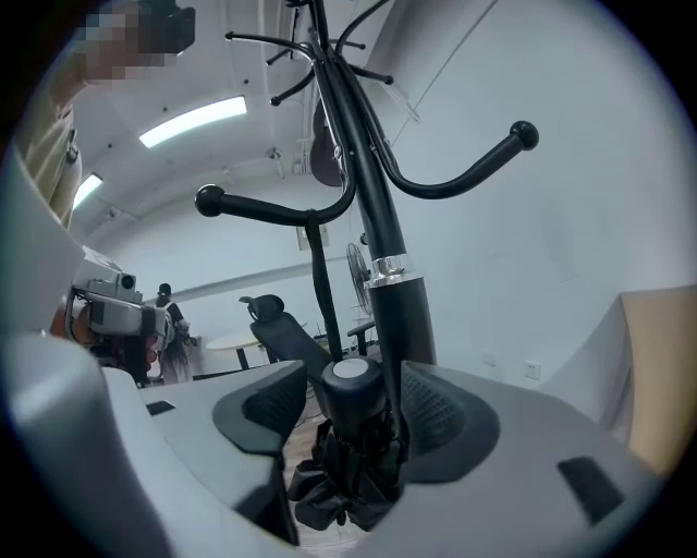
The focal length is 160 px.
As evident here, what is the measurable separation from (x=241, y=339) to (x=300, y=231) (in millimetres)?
1866

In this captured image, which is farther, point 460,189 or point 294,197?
point 294,197

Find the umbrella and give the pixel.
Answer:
[354,436]

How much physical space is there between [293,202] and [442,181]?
94.28 inches

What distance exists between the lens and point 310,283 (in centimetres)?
254.8

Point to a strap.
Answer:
[318,294]

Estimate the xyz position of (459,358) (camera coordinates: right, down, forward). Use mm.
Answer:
(798, 582, 1031)

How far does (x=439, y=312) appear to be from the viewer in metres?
1.200

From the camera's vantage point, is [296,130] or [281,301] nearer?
[281,301]

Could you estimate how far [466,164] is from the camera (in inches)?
27.74

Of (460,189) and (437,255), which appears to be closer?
(460,189)

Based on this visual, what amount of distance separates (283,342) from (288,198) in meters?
2.583

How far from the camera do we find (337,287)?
2629mm

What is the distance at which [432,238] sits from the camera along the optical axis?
113.7 centimetres

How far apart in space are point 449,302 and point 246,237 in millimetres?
2805

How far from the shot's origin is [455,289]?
1008mm

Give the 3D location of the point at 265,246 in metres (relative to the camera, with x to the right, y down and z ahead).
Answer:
(-1.353, -0.515, 2.382)

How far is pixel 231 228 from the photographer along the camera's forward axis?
2.261 meters

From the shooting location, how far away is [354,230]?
265.2cm
